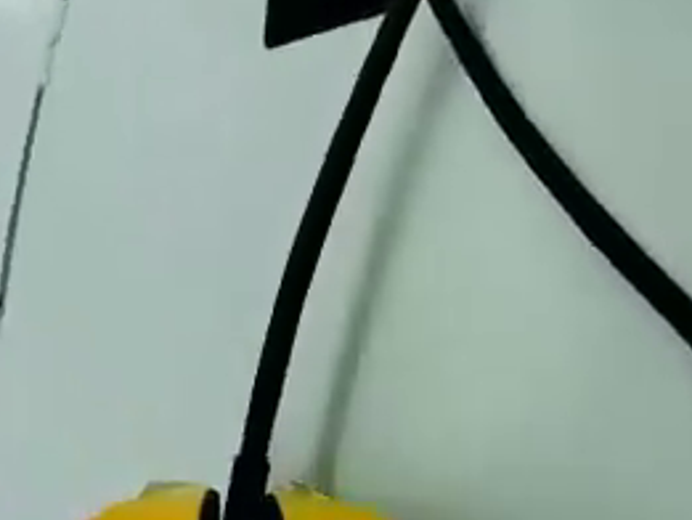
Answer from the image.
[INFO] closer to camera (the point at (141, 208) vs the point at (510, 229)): the point at (510, 229)
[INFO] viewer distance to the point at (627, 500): 8.7 centimetres
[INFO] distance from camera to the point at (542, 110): 10.7 centimetres
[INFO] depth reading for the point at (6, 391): 22.4 centimetres
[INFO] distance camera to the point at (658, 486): 8.4 centimetres
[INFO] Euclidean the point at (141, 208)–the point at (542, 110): 13.2 centimetres
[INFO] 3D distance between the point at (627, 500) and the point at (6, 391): 25.2 centimetres
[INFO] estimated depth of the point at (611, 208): 9.7 centimetres
